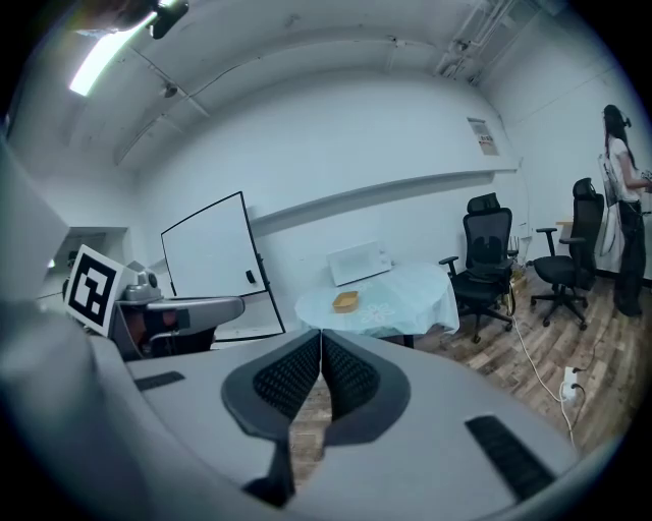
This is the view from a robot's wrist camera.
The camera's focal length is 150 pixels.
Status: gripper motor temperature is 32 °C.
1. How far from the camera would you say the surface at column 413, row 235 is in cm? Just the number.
143.8
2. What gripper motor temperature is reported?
32 °C
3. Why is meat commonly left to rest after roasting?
Resting allows the juices to redistribute so that the meat remains moist when it is carved.
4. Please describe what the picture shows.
The picture shows a wide-angle view of a white-walled room with a whiteboard, a cloth-covered table, two black office chairs on a wooden floor and a person standing at the right, with grey gripper parts in the foreground.
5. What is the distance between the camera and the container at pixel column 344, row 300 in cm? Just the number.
83.0
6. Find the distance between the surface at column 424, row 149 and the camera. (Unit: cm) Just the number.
120.0
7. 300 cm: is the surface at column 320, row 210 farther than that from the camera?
No
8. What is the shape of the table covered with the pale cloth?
Round
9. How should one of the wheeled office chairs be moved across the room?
It should be pushed slowly and steadily by its backrest so that it rolls without tipping or catching on the cable on the floor.
